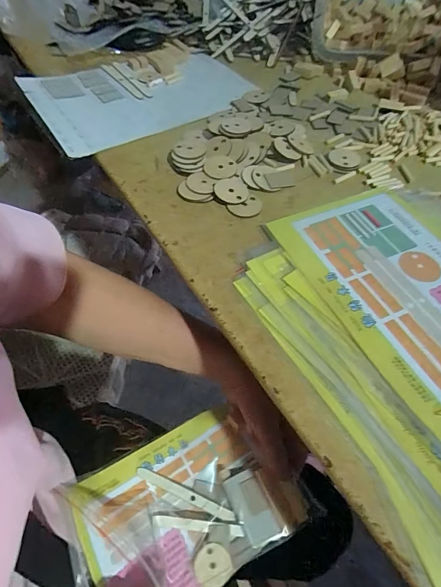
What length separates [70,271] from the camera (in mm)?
302

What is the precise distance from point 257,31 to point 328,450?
2.017 ft

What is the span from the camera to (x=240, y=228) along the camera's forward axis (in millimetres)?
319

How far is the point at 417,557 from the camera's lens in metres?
0.18

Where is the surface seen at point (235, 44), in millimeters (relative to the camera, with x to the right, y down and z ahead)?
(25, -403, 552)

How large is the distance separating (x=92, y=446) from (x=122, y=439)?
3.0cm

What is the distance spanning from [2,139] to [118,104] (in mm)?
1324

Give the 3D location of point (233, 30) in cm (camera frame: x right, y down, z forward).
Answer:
(2.1, -42.6, 55.2)

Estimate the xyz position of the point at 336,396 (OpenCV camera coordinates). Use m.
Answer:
(0.076, 0.068, 0.225)

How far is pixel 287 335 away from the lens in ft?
0.83

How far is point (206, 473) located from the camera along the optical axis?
362 mm

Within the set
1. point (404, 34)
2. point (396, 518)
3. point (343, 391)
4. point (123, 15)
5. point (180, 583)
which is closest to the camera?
point (396, 518)

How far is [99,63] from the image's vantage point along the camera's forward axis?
0.51 m

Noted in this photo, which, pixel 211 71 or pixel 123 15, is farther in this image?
pixel 123 15

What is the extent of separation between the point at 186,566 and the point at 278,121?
0.49 metres

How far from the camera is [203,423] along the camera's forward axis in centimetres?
39.5

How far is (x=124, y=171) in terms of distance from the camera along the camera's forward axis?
0.36 metres

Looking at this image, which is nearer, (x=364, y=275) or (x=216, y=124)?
(x=364, y=275)

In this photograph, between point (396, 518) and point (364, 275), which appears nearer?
point (396, 518)

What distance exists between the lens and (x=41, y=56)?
0.54 m

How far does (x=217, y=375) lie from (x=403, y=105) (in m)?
0.42

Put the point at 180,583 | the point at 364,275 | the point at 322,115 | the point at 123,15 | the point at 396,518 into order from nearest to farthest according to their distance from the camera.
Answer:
the point at 396,518 → the point at 364,275 → the point at 180,583 → the point at 322,115 → the point at 123,15

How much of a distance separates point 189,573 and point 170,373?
0.76 metres
